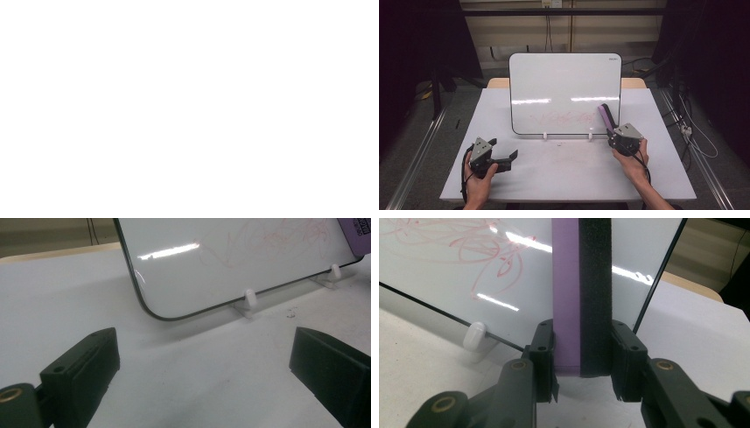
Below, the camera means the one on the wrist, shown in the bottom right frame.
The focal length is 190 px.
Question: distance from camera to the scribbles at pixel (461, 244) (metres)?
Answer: 0.146 metres

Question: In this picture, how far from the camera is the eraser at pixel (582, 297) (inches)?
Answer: 2.9 inches

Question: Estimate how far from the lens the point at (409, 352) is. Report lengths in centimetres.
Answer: 14.9 centimetres

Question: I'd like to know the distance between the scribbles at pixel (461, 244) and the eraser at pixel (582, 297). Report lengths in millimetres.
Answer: 123 millimetres

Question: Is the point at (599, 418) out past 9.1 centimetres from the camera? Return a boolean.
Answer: true

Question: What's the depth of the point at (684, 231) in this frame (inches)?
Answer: 45.3 inches

